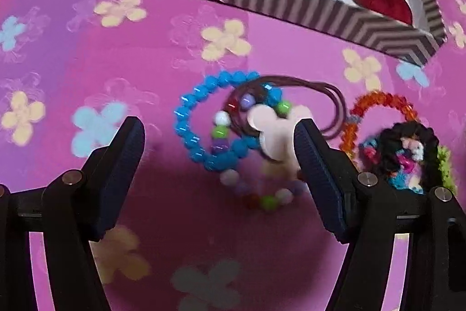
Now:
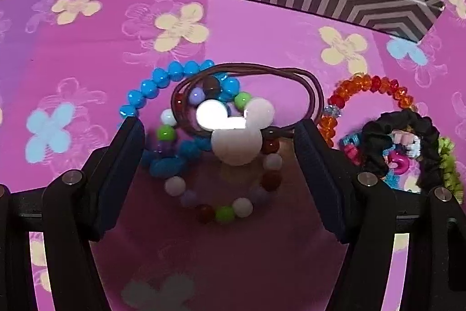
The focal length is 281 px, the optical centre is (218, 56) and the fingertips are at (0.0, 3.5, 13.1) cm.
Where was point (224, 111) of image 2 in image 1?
[273, 114]
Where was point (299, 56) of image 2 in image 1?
[327, 73]
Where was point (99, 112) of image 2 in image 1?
[152, 112]
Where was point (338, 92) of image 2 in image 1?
[358, 104]
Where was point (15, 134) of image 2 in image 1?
[59, 128]
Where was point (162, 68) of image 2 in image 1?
[214, 76]
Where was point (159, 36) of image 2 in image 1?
[206, 46]
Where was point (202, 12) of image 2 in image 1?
[244, 28]
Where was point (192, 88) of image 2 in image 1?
[243, 94]
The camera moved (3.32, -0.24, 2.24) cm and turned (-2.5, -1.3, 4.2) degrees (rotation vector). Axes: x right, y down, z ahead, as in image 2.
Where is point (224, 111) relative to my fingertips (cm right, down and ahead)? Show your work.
Same point in image 1: (273, 114)
Lens distortion: small
Without the rotation = (273, 114) rotated by (2.5, 1.3, -4.2) degrees = (283, 97)
Shift in x = 283 - 224 = 59 px
Pixels from centre = 283 - 218 = 65 px
Depth = (focal length × move right - pixels from centre × move ahead) / shift = (281 × 3.32 - 65 × 2.24) / 59 = (932.92 - 145.6) / 59 = 787.32 / 59 = 13.3 cm
Right of the camera = (x - centre x) × depth / focal length = (224 - 218) × 13.3 / 281 = 0.3 cm
Down from the camera = (y - centre y) × depth / focal length = (111 - 56) × 13.3 / 281 = 2.6 cm
From the fingertips = (right, down, depth) - fingertips = (0.3, 2.6, 13.3) - (0.0, 3.5, 13.1) = (0.3, -0.9, 0.2) cm
Is that point where the fingertips would close? yes
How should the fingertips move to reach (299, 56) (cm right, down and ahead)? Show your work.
Same point in image 1: (327, 73)
Lens distortion: too large to triangulate
Depth by eye ≈ 16.8 cm
Right of the camera ≈ 5.0 cm
Down from the camera ≈ 0.0 cm
From the fingertips = (right, down, depth) - fingertips = (5.0, 0.0, 16.8) - (0.0, 3.5, 13.1) = (5.0, -3.5, 3.7) cm
Is that point where the fingertips would close? no
